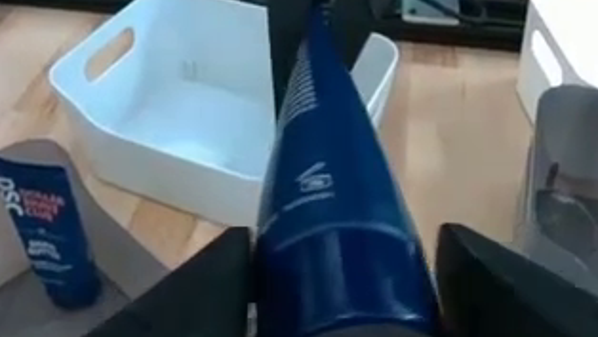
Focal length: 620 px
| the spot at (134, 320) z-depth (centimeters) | 7 |
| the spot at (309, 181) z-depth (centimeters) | 11 |
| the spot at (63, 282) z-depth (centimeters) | 33 |
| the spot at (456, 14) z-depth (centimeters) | 54 |
